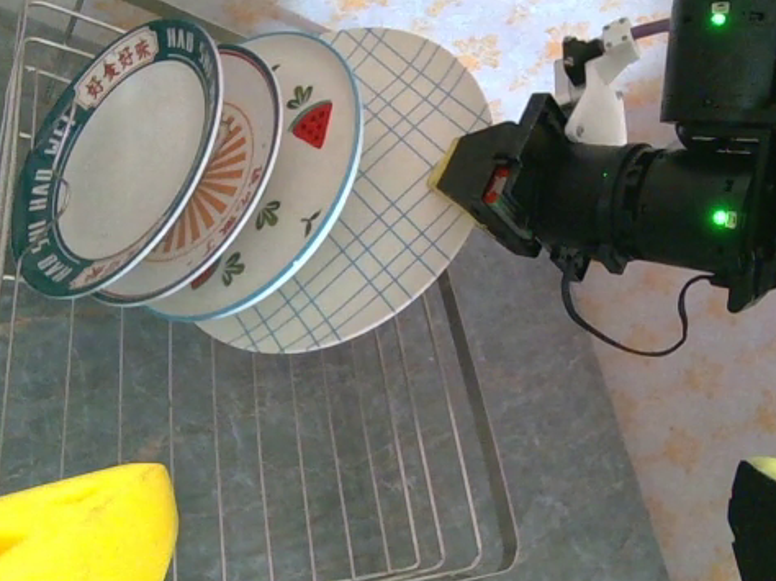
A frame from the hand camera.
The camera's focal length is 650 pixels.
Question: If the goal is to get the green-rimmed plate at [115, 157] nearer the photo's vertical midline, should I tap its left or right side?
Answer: Left.

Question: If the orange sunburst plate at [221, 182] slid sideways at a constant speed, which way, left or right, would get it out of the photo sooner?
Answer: Left.

